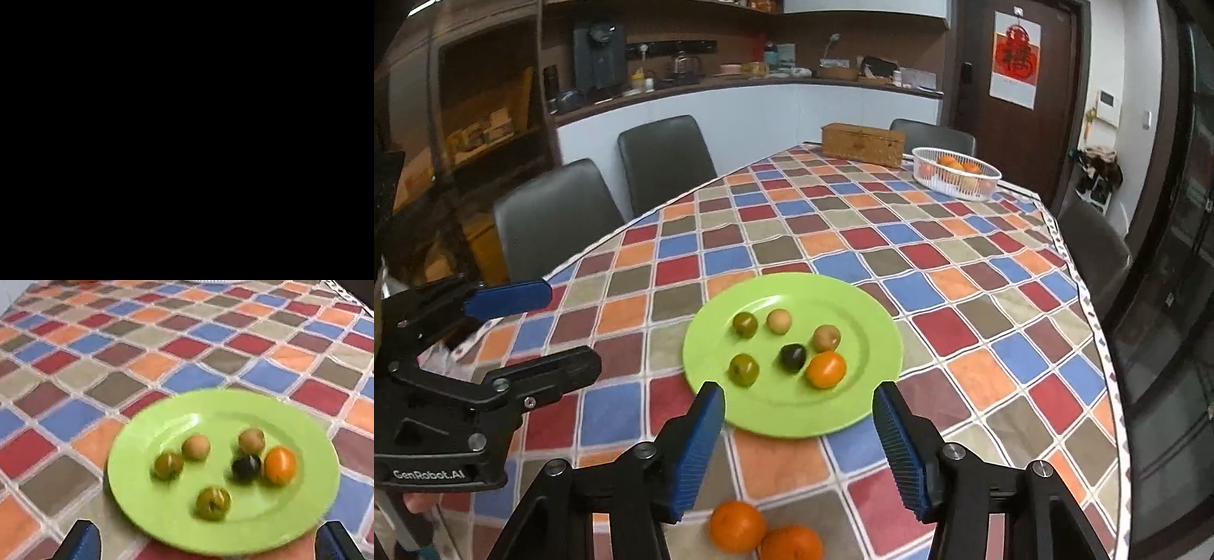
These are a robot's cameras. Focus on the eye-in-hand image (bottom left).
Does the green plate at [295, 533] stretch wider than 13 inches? No.
